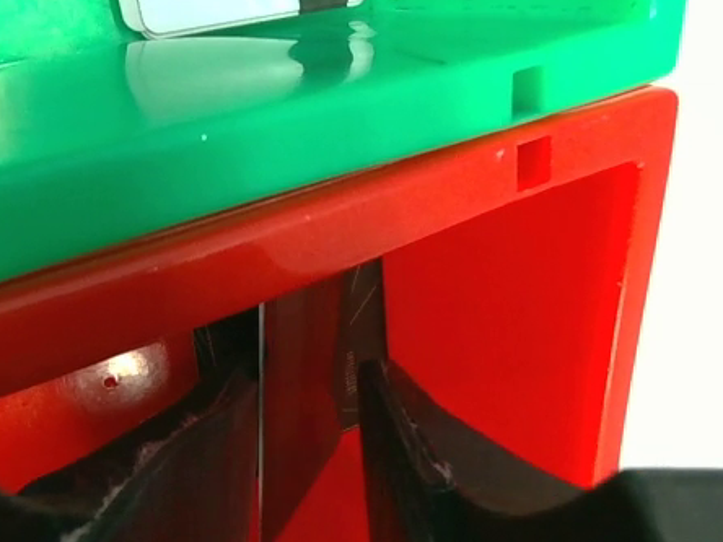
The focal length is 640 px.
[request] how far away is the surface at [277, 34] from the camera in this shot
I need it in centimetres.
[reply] approximately 12.2cm
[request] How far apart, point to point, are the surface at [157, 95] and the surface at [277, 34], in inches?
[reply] approximately 2.0in
